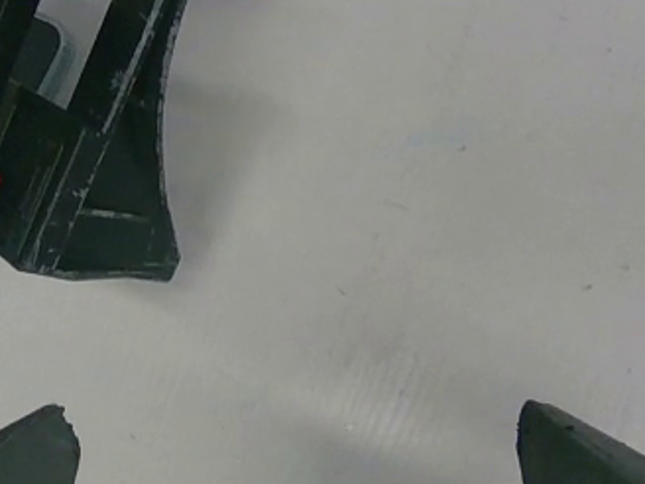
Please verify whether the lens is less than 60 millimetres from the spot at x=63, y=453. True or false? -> false
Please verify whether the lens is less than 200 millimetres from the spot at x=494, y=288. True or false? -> false
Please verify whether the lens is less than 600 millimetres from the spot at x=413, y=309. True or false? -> true
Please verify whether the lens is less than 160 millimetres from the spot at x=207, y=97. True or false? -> false
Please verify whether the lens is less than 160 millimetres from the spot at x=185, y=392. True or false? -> false
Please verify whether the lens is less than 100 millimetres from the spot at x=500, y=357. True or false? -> false
